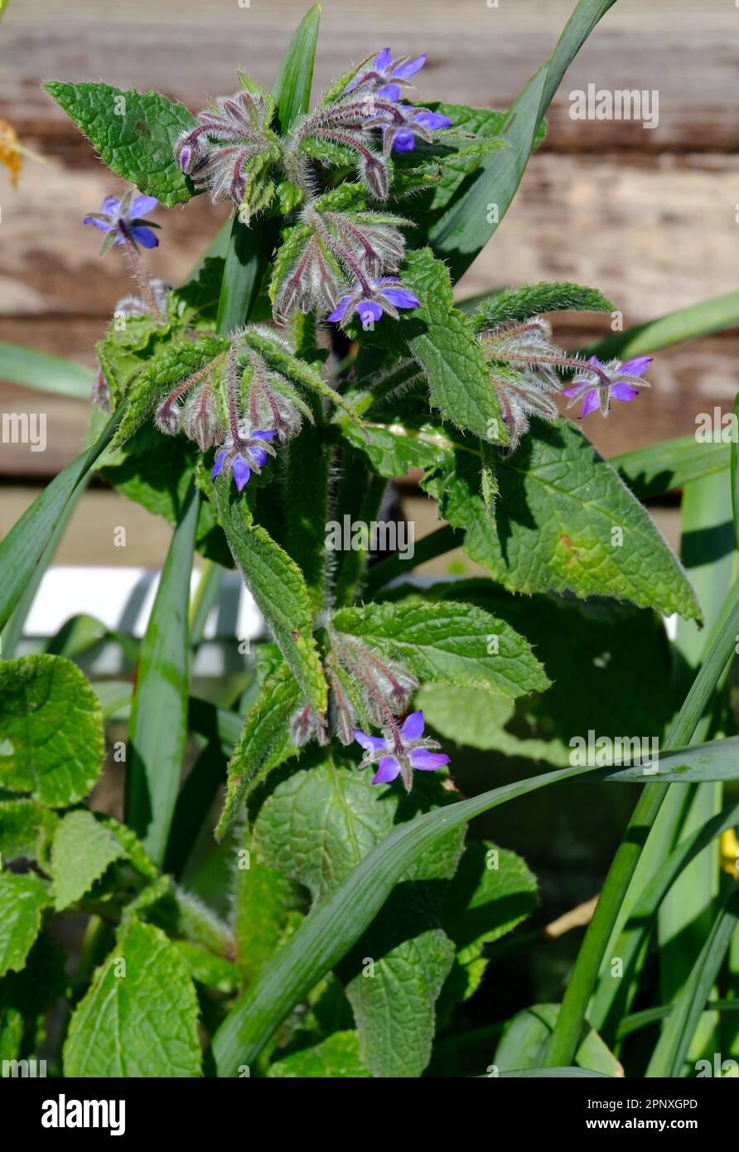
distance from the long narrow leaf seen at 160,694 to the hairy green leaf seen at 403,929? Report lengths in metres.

0.182

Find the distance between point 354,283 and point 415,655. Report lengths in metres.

0.196

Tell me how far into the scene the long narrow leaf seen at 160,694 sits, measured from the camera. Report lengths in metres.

0.861

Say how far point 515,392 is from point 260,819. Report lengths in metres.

0.256

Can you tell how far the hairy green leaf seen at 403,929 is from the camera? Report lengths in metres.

0.804

